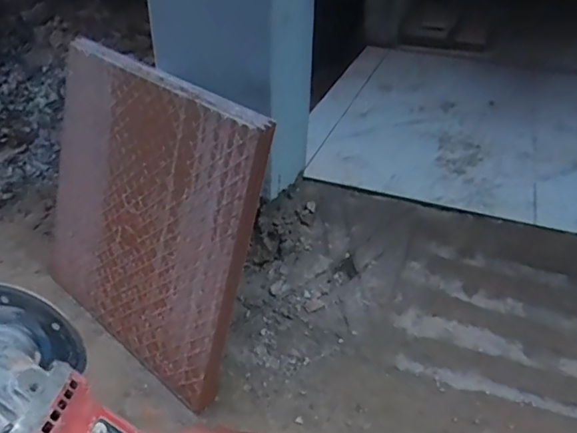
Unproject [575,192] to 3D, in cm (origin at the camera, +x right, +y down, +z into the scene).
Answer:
(64.9, -5.4, 119.5)

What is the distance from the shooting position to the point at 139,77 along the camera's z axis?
849 mm

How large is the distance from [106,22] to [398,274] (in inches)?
57.70

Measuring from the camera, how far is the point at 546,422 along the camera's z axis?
2.795 ft

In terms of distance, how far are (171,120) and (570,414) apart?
0.793 meters

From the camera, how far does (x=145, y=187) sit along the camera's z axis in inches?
34.93

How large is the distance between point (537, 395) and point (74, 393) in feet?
2.621

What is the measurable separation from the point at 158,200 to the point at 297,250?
31.6cm

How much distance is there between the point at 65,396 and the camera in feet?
1.056

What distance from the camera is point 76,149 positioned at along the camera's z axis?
3.285 feet

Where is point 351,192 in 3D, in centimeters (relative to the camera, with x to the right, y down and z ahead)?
(14.0, -5.2, 117.1)

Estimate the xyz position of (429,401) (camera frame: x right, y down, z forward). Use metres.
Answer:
(0.237, 0.310, 0.887)

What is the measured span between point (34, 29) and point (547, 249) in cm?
165.4

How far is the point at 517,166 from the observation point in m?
1.284

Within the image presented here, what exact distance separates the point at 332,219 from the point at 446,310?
0.962ft

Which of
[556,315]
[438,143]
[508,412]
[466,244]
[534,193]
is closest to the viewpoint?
[508,412]

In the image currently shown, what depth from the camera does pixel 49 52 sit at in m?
1.665

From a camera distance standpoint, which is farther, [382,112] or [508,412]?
[382,112]

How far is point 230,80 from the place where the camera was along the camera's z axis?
85.0 cm

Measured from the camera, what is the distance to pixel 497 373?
90.3 centimetres

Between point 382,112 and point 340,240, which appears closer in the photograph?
point 340,240

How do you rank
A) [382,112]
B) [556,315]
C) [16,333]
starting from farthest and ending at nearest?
[382,112]
[556,315]
[16,333]

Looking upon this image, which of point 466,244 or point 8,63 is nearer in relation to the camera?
point 466,244
